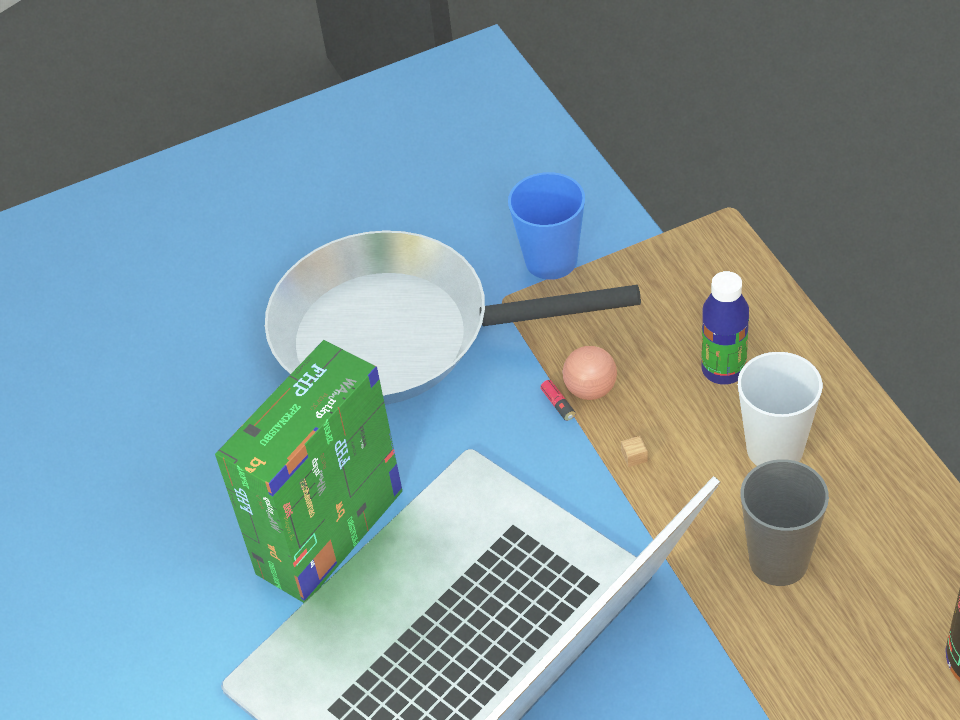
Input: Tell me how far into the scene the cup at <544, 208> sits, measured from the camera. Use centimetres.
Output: 193
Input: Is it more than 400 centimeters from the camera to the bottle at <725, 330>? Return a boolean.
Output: false
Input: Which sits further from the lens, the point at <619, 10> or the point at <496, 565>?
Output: point at <619, 10>
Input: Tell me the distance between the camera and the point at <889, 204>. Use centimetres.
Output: 317
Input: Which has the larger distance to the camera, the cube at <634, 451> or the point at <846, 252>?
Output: point at <846, 252>
